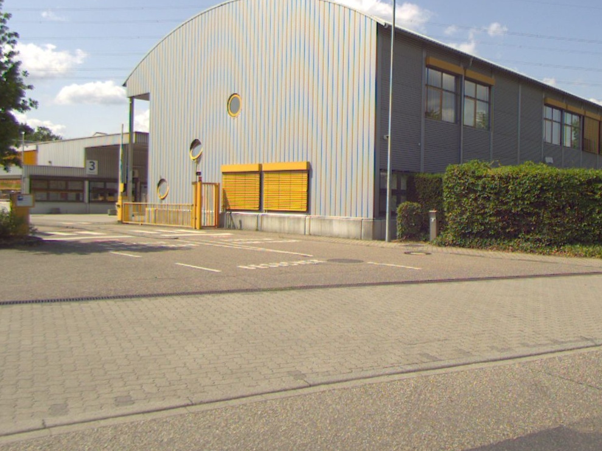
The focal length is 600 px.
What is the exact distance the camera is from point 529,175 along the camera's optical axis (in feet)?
54.6

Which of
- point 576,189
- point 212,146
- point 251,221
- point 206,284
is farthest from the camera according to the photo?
point 212,146

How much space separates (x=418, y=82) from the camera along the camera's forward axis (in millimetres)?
22382

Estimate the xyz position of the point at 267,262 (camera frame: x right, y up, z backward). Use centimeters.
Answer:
(-68, -74, -1271)

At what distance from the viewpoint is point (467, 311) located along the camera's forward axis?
7.96 metres

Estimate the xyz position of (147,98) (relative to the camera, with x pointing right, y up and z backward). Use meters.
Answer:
(-7.63, 6.11, -30.27)

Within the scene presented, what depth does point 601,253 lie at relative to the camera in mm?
15331

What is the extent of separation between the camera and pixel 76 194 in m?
47.5

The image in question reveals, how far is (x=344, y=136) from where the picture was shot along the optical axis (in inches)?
836

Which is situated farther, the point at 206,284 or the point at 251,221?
the point at 251,221

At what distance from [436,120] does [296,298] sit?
53.9ft

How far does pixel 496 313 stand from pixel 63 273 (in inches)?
284

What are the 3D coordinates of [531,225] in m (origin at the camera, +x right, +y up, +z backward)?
(6.64, 0.01, -16.86)

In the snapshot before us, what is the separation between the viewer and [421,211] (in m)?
20.3

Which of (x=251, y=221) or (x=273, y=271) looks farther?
(x=251, y=221)

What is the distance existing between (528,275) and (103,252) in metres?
9.15

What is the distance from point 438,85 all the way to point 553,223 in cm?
892

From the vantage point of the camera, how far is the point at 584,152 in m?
35.0

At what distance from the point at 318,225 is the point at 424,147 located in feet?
16.7

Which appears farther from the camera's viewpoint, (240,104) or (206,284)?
(240,104)

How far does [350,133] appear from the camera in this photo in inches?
827

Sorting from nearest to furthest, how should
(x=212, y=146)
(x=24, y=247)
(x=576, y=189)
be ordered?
(x=24, y=247) → (x=576, y=189) → (x=212, y=146)

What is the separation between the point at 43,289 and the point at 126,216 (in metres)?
20.9
